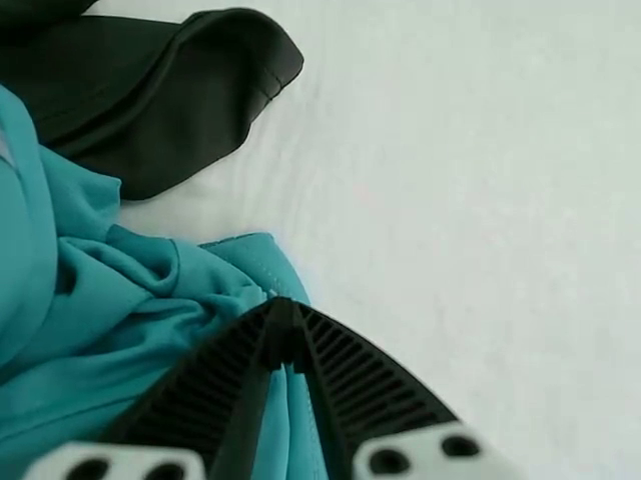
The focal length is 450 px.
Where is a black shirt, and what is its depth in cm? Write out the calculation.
Position in the image: (170, 100)
Edge pixels: (143, 198), (152, 21)
Size in the image = √((152 − 143)² + (198 − 21)²) = 177 px
True size ≈ 6.5 cm
Depth = focal length × true size / size in the image = 450 × 6.5 / 177 = 16.5 cm
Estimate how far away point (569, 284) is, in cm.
16.2
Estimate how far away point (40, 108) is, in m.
0.149
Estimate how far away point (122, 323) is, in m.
0.132
